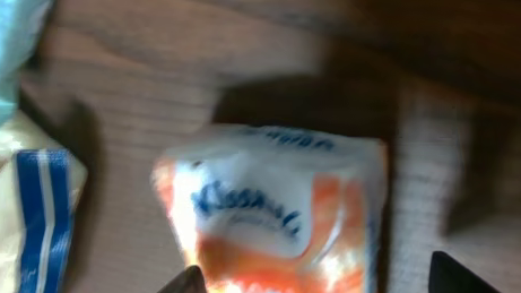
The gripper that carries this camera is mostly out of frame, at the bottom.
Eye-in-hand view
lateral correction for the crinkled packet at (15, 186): left by 8.7 centimetres
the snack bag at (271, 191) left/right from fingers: left by 0.7 centimetres
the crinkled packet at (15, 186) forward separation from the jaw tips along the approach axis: 2.2 centimetres
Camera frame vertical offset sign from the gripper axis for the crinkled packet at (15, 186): up
